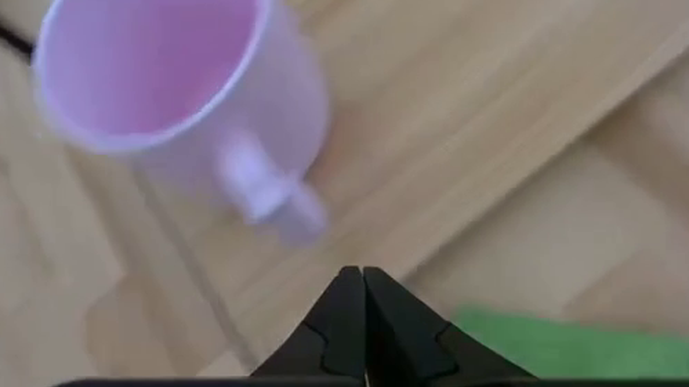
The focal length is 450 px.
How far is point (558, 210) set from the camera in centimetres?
22.3

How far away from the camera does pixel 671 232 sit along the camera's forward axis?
0.692 feet

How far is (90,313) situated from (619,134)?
0.316 meters

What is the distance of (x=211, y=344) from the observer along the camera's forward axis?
24.5cm

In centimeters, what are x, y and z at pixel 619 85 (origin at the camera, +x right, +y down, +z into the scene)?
(13.9, -5.4, 23.2)

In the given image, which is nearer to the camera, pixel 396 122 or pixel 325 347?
pixel 325 347

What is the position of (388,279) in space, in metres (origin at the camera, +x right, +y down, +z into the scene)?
(0.009, 0.019, 0.097)

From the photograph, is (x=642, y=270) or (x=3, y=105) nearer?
(x=642, y=270)

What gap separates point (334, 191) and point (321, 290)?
55 mm

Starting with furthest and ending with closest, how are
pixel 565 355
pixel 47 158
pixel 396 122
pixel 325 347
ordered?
pixel 47 158, pixel 396 122, pixel 565 355, pixel 325 347

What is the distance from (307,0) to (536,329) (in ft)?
0.771

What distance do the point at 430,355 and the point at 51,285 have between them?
0.301 meters

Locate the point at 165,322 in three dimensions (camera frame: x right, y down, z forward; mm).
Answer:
(-105, 76, 256)

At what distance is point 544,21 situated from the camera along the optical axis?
0.251 meters

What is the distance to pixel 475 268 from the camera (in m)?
0.224

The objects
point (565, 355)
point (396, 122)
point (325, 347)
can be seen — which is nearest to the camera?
point (325, 347)

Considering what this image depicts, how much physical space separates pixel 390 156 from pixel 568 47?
110 mm

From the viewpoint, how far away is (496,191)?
22.9cm

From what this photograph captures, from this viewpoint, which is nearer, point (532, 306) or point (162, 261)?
point (532, 306)

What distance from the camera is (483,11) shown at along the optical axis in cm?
26.1

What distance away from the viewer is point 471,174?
0.235 m

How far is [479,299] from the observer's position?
0.220 metres

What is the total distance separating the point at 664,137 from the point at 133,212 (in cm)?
29.9
